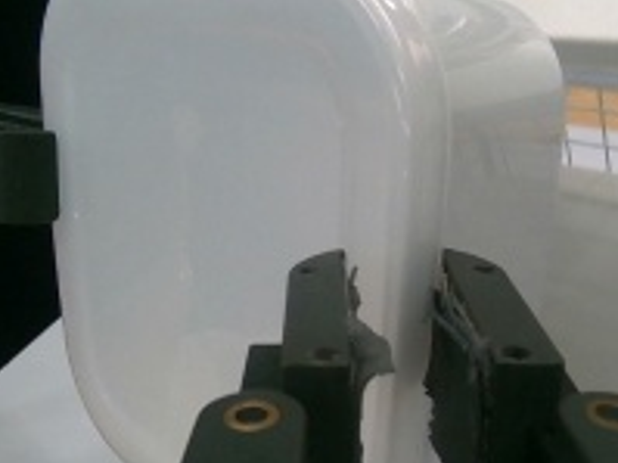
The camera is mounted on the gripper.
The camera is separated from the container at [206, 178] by 14.3 cm.
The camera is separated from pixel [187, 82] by 13.7 cm.
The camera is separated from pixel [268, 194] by 12.6 cm.
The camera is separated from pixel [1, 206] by 17.9 cm.
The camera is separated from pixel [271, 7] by 10.8 cm.
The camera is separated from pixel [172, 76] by 14.0 cm.
